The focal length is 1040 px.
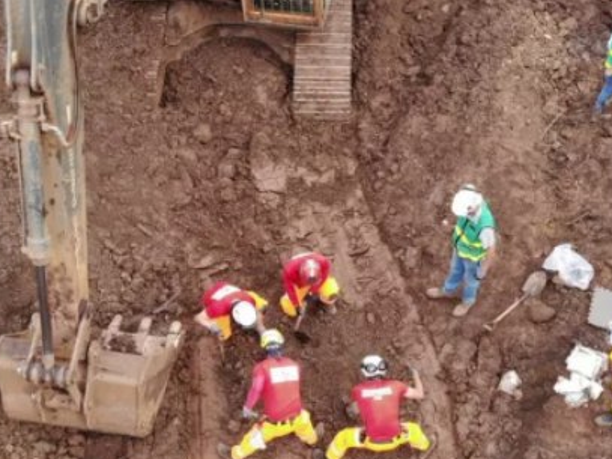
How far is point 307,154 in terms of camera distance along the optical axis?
444 inches

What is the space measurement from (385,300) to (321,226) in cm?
115

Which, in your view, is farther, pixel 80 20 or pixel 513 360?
pixel 513 360

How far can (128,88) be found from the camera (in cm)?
1116

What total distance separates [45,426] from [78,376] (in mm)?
1097

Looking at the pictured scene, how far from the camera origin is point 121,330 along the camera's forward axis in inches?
351

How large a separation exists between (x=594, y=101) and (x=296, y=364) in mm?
5061

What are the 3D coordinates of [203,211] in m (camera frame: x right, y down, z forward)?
(-1.04, -0.18, 10.62)

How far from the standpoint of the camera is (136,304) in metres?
9.55

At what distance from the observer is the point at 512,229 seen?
1033 cm

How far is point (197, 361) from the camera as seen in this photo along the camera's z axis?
9219 mm

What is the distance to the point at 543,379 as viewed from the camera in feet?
30.2

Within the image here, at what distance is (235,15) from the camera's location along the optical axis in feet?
38.0

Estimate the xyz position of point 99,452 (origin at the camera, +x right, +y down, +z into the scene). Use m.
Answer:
(-1.70, 1.84, 8.56)

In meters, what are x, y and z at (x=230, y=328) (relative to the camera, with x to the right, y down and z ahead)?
(-0.68, 0.90, 9.36)

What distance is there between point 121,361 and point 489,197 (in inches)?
175

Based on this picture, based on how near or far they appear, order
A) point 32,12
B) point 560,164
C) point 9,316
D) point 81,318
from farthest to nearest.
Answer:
point 560,164 > point 9,316 > point 81,318 > point 32,12

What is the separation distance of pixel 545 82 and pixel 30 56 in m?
6.99

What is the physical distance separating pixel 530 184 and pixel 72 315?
16.9 feet

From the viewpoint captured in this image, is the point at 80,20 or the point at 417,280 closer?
the point at 80,20

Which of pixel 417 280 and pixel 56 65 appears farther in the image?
pixel 417 280

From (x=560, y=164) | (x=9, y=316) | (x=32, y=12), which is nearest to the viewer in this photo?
(x=32, y=12)

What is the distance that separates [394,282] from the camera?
10.2 m
